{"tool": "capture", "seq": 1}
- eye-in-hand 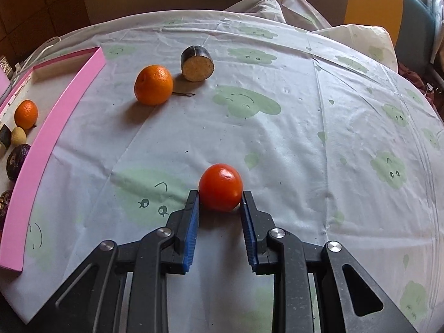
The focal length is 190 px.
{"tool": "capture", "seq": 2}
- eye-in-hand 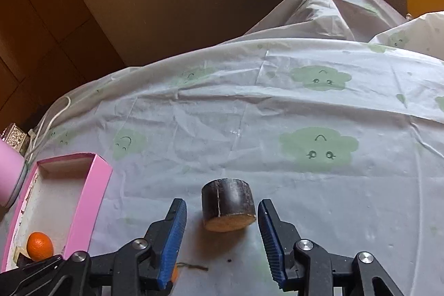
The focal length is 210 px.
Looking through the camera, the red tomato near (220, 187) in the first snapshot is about 11.1 centimeters away.
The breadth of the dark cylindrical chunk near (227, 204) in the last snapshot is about 3.3 centimeters.
